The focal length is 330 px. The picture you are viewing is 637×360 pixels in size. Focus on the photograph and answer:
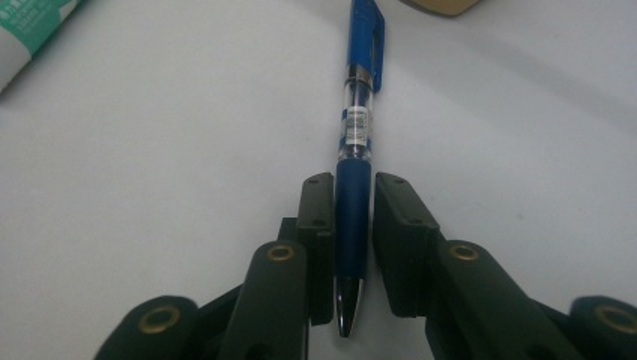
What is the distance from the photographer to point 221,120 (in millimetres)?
130

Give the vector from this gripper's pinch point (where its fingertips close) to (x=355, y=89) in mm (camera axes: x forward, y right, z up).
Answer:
(13, 5, 44)

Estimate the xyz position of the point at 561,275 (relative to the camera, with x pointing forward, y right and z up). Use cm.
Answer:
(10.2, 7.7, -3.0)

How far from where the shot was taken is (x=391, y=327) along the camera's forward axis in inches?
3.83

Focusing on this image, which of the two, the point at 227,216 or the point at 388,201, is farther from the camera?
the point at 227,216

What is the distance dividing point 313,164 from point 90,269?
0.269 ft

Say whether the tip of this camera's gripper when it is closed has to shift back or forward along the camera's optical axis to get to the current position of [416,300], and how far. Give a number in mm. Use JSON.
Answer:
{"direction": "back", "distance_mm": 38}

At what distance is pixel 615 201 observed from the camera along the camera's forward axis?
0.370 ft

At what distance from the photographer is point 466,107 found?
0.131 m

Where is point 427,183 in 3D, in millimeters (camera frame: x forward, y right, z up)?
(117, 39, -1)

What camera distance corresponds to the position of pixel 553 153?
4.78 inches

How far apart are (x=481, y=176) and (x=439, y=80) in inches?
1.81

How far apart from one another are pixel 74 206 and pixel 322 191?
92 millimetres

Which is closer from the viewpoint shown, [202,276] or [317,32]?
[202,276]

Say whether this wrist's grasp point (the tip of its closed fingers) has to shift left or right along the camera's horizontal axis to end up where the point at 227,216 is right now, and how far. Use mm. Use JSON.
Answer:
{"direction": "left", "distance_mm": 41}

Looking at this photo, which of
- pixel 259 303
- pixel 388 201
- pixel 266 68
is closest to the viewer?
pixel 259 303

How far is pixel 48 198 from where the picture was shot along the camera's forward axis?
0.381ft

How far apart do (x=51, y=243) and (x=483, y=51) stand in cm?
18.5

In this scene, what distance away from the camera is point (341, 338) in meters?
0.093

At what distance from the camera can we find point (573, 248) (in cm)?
10.6

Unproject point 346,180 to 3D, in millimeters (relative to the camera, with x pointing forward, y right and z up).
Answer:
(96, 8, 0)

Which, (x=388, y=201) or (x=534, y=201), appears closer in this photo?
(x=388, y=201)

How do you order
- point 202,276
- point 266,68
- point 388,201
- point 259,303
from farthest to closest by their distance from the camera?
1. point 266,68
2. point 202,276
3. point 388,201
4. point 259,303

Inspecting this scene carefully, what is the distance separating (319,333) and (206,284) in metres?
0.040

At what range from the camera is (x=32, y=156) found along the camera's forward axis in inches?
4.87

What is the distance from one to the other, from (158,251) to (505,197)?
0.120 m

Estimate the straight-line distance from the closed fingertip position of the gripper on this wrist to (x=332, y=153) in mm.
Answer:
22
